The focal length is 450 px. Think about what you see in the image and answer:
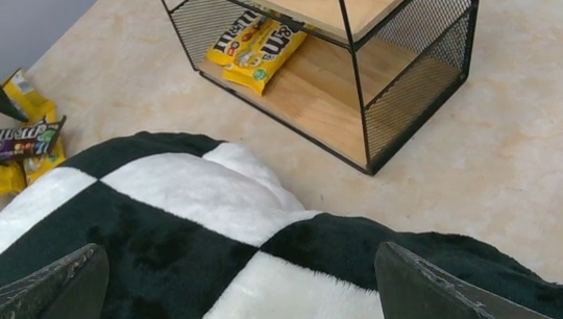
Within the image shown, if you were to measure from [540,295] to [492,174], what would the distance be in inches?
9.20

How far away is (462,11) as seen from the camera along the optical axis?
0.44 m

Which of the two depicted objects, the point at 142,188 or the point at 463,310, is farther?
the point at 142,188

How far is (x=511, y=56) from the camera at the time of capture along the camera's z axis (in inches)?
19.80

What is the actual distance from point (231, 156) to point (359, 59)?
8.65 inches

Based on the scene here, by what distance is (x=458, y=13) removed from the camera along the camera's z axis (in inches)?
17.58

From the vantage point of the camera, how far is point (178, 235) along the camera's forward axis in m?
0.25

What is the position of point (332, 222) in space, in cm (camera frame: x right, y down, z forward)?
(3.0, 3.8, 27.0)

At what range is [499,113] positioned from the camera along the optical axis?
46.2cm

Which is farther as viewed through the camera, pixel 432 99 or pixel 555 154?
pixel 432 99

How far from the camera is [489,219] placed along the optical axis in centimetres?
39.7

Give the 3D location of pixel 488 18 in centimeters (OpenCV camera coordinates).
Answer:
(23.8, -16.2, 54.6)

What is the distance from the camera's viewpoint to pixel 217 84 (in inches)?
23.34

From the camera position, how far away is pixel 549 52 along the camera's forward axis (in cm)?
49.4

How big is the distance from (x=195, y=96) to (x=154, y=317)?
0.41 meters

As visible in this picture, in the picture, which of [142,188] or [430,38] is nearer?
[142,188]

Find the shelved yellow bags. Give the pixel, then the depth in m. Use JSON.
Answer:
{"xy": [260, 43], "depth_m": 0.559}

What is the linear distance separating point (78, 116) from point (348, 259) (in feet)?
1.73
